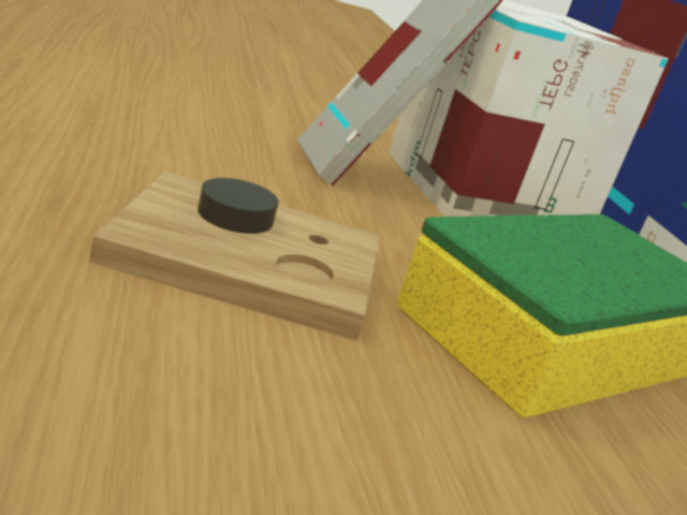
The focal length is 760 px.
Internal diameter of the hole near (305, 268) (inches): 0.8
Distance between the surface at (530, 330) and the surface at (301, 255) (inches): 3.4
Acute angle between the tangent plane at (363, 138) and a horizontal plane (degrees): 90
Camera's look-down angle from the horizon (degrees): 24
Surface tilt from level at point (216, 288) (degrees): 90
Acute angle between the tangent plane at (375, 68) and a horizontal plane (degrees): 61
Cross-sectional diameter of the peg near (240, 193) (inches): 1.1
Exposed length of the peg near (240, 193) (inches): 0.4
